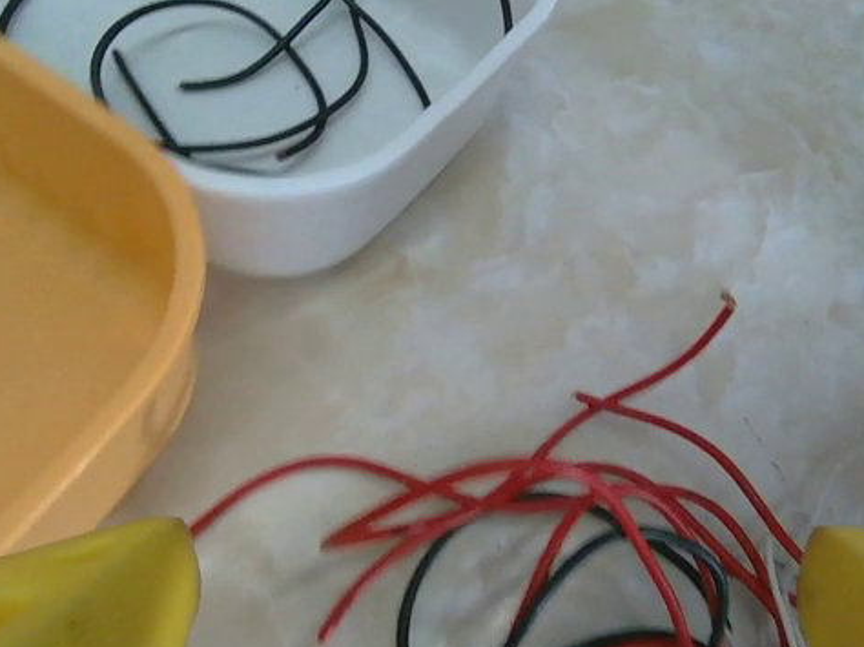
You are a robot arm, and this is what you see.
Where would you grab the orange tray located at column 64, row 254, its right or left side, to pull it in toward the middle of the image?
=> right
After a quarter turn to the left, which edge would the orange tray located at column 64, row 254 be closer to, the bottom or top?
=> bottom
